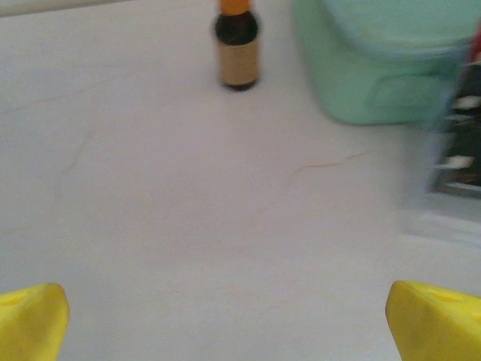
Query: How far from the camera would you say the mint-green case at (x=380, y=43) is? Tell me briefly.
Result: The depth is 22.8 cm.
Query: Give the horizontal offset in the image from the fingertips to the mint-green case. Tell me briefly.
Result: Around 11.2 cm to the right.
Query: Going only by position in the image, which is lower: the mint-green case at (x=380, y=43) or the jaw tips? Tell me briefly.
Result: The jaw tips are lower in the image.
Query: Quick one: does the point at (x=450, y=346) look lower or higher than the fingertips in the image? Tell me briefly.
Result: The point at (x=450, y=346) is lower in the image.
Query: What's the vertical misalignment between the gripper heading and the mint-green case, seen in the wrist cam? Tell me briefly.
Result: Go 6.1 cm up.
